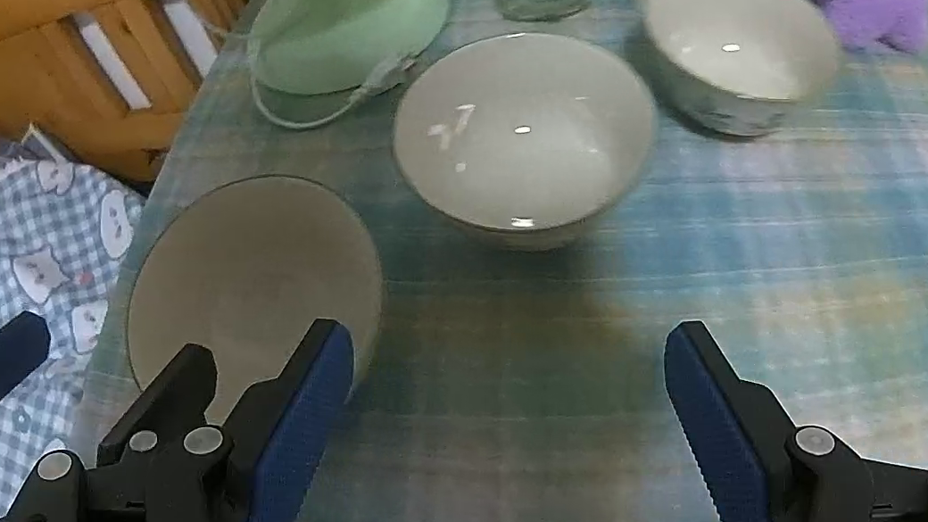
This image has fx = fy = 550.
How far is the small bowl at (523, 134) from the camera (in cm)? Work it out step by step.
Physical span ≈ 12.0 cm
Edges: (440, 211), (611, 53)
Apparent span = √((611 − 440)² + (211 − 53)²) = 233 px
Distance = focal length × physical span ÷ apparent span = 550 × 12.0 ÷ 233 = 28.3 cm
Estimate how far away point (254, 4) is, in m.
0.470
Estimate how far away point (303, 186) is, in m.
0.236
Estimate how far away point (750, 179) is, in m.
0.311
